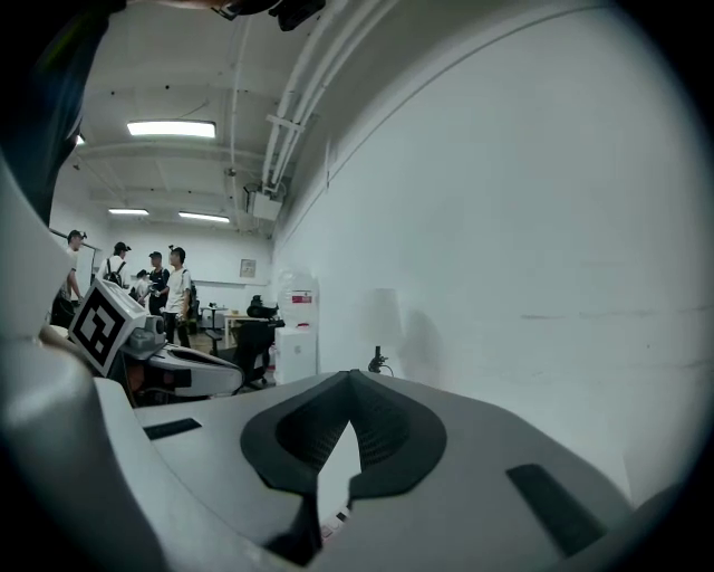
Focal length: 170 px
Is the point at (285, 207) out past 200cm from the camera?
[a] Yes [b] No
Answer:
a
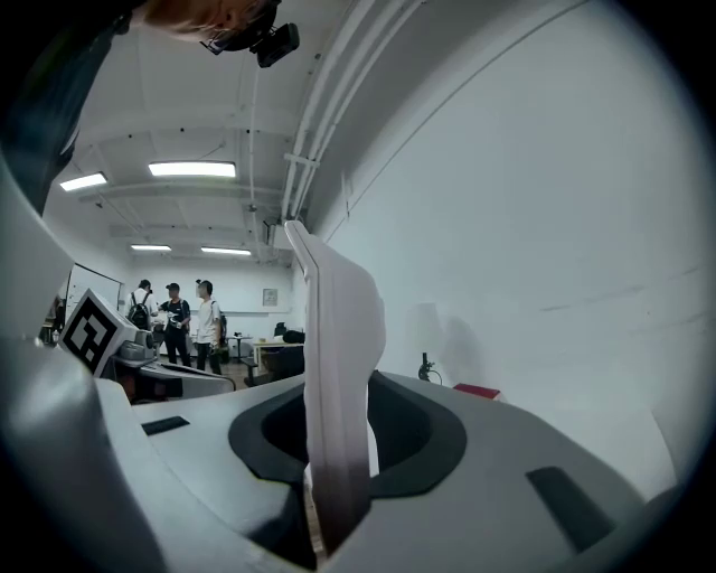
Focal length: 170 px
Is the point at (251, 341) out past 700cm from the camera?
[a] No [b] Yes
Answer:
a
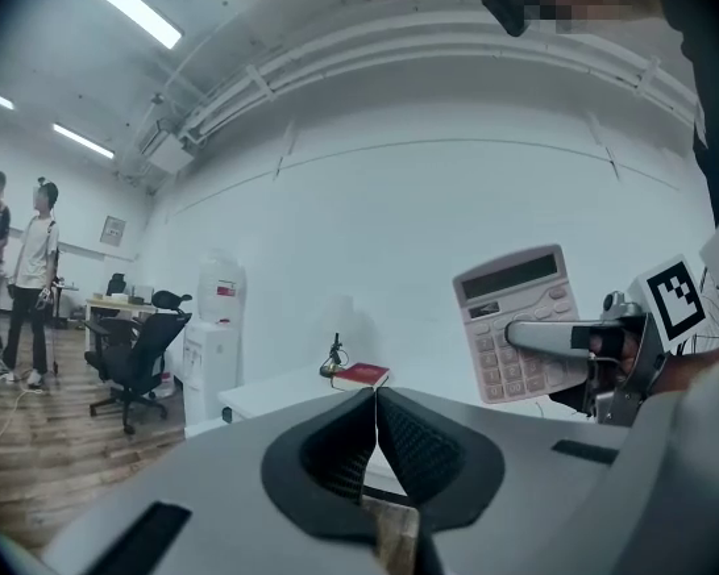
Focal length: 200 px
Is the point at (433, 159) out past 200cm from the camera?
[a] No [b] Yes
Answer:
a
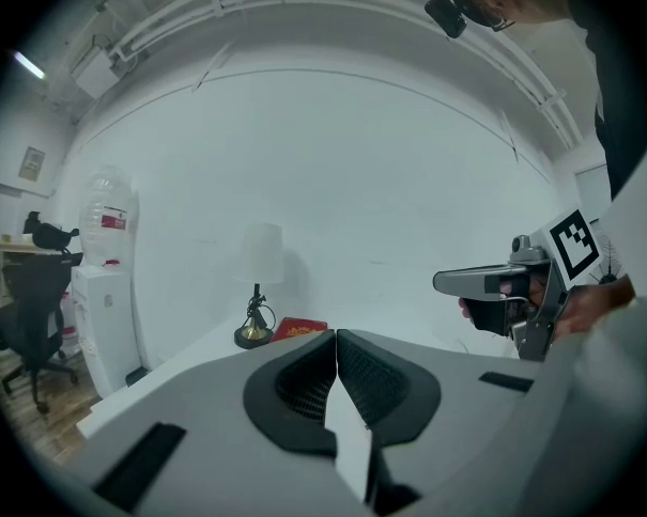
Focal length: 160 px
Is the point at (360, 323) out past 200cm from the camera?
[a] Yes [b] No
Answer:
b
